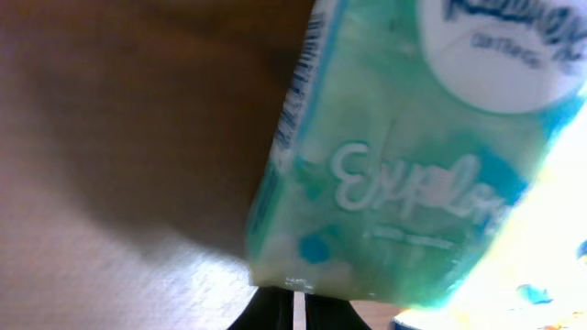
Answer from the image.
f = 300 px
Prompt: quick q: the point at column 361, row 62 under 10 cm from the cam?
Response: Yes.

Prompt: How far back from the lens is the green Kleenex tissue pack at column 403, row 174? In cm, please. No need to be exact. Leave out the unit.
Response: 6

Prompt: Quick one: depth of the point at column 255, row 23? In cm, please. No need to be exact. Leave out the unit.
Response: 6

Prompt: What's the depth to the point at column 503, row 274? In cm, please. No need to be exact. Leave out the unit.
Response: 7

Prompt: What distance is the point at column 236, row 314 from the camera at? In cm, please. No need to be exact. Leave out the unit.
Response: 10

